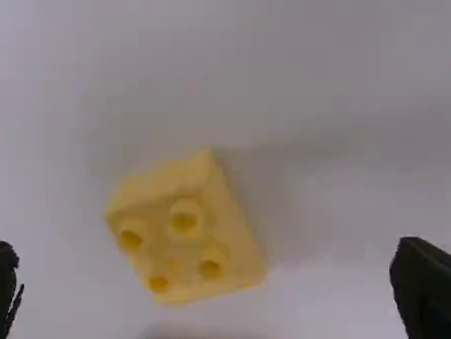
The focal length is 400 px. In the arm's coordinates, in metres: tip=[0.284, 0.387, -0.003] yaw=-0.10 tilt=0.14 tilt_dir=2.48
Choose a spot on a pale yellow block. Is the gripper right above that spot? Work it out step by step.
Pale yellow block: pixel (174, 217)
Going straight down, the gripper lands at: (211, 234)
Offset right in the image ≈ -0.009 m
Offset up in the image ≈ 0.003 m
Image right, in the arm's axes = (cos(yaw), sin(yaw)) = (cos(-0.10), sin(-0.10)) = (0.995, -0.100)
Image up, in the arm's axes = (-sin(yaw), cos(yaw)) = (0.100, 0.995)
Move = offset right × image right + offset up × image up = -0.009 × (0.995, -0.100) + 0.003 × (0.100, 0.995) = (-0.009, 0.004) m
Target = tip + move = (0.284, 0.387) + (-0.009, 0.004) = (0.275, 0.391) m
Distance to move = √((-0.009)² + 0.004²) = 0.010 m
Lined up (within 0.02 m)? 0.010 < 0.02, so yes
